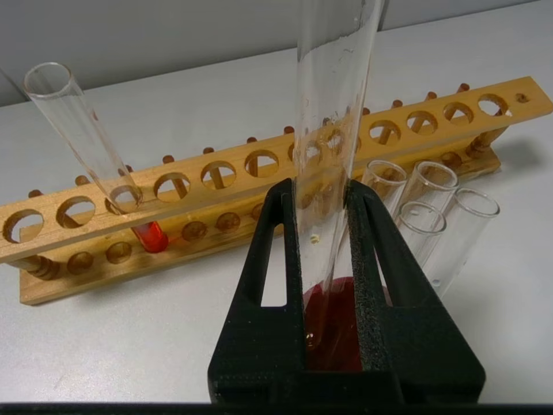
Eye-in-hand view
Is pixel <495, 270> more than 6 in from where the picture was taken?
yes
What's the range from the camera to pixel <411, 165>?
about 13 in
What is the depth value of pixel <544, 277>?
about 12 in
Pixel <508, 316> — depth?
about 11 in
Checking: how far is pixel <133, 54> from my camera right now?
about 15 in
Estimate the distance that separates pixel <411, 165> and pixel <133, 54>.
about 12 in
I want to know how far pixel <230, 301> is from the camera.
about 11 in
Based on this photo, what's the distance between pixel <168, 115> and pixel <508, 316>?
about 14 in
